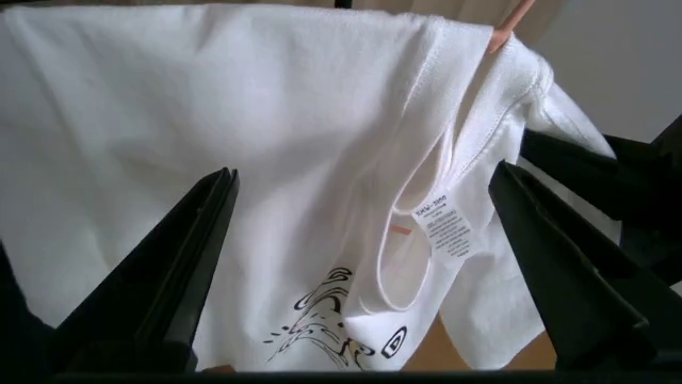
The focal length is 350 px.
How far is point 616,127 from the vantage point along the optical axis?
1039 millimetres
